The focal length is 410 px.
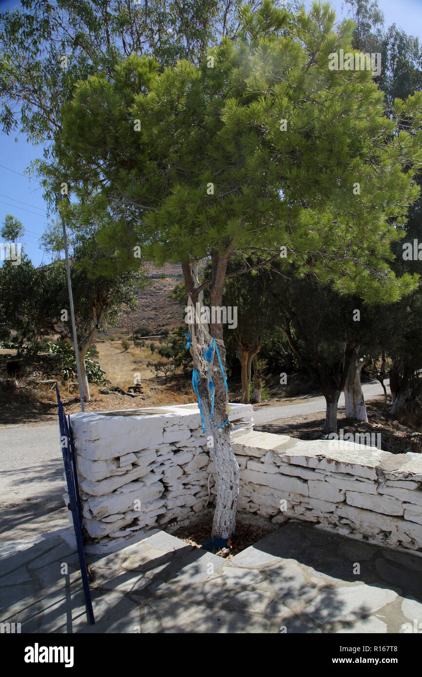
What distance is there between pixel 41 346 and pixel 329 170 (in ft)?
52.1

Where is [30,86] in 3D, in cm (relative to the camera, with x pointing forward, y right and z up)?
(728, -320, 448)

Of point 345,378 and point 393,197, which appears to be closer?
point 393,197

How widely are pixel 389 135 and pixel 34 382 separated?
14.6m

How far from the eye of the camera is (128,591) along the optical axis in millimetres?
2871

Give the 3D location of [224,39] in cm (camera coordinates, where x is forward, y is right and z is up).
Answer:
(351, 12, 256)

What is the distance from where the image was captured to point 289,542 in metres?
3.44

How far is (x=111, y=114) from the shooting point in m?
3.59

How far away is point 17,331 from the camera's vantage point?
52.9 feet

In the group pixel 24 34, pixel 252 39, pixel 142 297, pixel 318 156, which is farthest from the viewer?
pixel 142 297

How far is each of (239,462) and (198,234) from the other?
2363 millimetres

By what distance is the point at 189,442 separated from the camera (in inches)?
164

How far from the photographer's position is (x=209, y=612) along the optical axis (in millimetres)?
2586

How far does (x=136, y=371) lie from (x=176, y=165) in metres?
24.2

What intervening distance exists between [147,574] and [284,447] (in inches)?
65.6

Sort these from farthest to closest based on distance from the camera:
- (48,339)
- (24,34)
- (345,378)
(48,339), (345,378), (24,34)

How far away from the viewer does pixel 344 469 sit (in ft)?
11.2

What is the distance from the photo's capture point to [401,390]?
1602cm

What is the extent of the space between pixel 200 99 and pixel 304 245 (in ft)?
5.09

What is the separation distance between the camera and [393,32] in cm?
1270

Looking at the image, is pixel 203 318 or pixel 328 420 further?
pixel 328 420

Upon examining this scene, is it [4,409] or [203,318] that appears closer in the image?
[203,318]

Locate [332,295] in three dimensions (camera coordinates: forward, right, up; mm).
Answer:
(10508, 3119, 1094)
